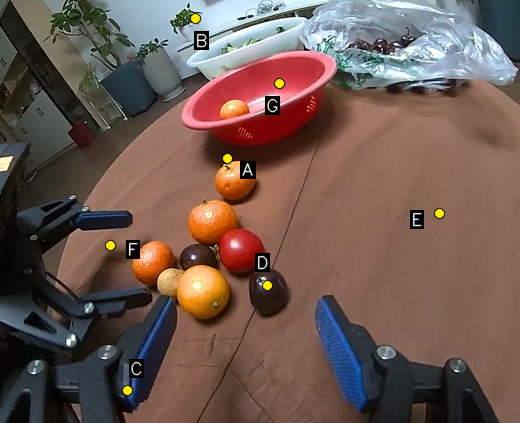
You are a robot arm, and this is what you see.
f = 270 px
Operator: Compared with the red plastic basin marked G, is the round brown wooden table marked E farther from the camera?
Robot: no
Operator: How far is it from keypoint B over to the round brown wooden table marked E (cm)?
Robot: 244.4cm
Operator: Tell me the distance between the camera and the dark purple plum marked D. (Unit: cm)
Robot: 15.4cm
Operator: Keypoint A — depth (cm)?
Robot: 30.1cm
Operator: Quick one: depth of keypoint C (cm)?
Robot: 5.8cm
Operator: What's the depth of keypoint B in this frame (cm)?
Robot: 181.0cm
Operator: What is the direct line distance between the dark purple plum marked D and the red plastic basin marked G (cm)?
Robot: 30.6cm
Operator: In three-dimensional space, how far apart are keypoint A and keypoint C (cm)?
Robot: 26.8cm
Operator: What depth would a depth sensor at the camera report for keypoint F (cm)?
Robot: 28.1cm
